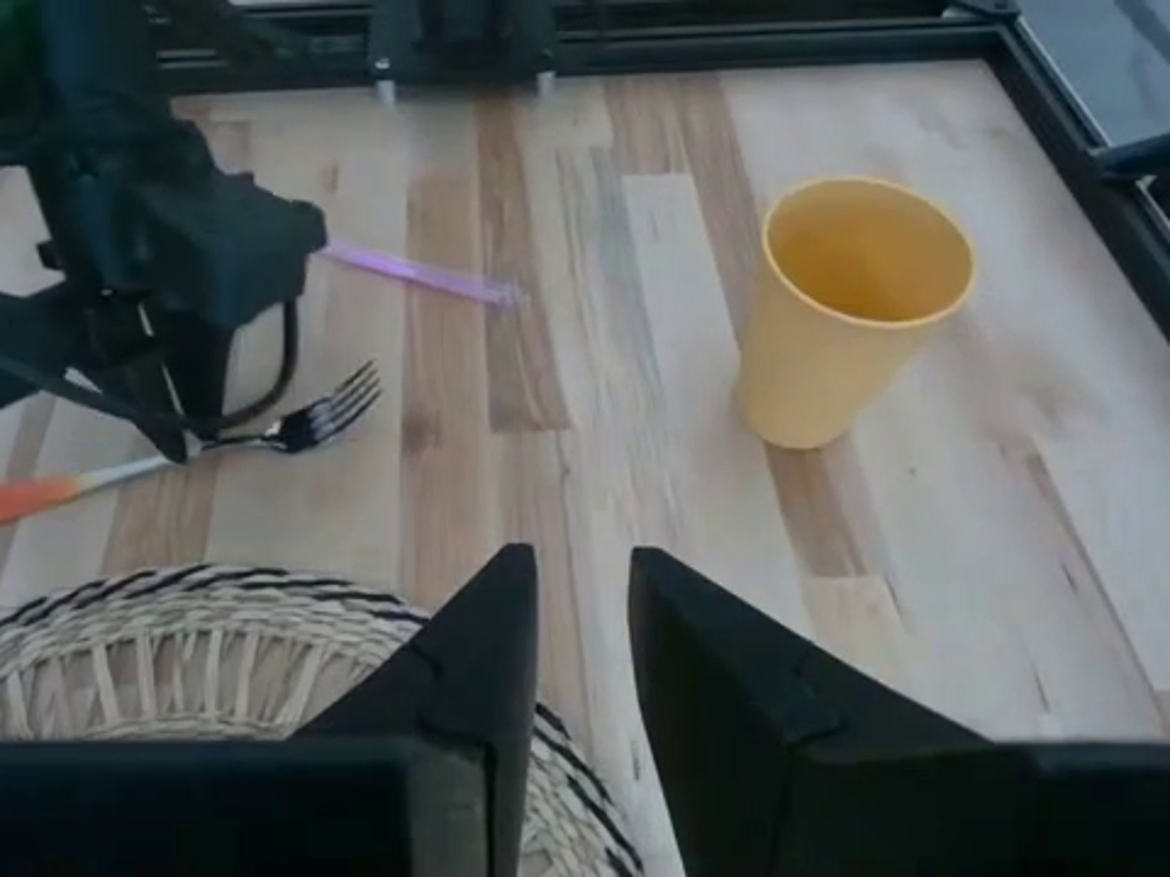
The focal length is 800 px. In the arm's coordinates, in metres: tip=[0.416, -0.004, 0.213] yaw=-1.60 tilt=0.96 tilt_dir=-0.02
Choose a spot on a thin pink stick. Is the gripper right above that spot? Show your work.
Thin pink stick: at (422, 276)
Spot straight below the gripper: (550, 832)
Offset right in the picture ≈ -0.063 m
Offset up in the picture ≈ 0.275 m
Picture right, in the arm's axes = (cos(yaw), sin(yaw)) = (cos(-1.60), sin(-1.60)) = (-0.029, -1.000)
Picture up, in the arm's axes = (-sin(yaw), cos(yaw)) = (1.000, -0.029)
Move = offset right × picture right + offset up × picture up = -0.063 × (-0.029, -1.000) + 0.275 × (1.000, -0.029) = (0.277, 0.055) m
Target = tip + move = (0.416, -0.004) + (0.277, 0.055) = (0.693, 0.051) m
Distance to move = √(0.277² + 0.055²) = 0.282 m
Lined up (within 0.02 m)? 0.282 ≥ 0.02, so no
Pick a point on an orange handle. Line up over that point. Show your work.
Orange handle: at (18, 503)
Spot straight below the gripper: (550, 832)
Offset right in the picture ≈ -0.239 m
Offset up in the picture ≈ 0.136 m
Picture right, in the arm's axes = (cos(yaw), sin(yaw)) = (cos(-1.60), sin(-1.60)) = (-0.029, -1.000)
Picture up, in the arm's axes = (-sin(yaw), cos(yaw)) = (1.000, -0.029)
Move = offset right × picture right + offset up × picture up = -0.239 × (-0.029, -1.000) + 0.136 × (1.000, -0.029) = (0.143, 0.235) m
Target = tip + move = (0.416, -0.004) + (0.143, 0.235) = (0.559, 0.231) m
Distance to move = √(0.143² + 0.235²) = 0.275 m
Lined up before the move (within 0.02 m)? 0.275 ≥ 0.02, so no
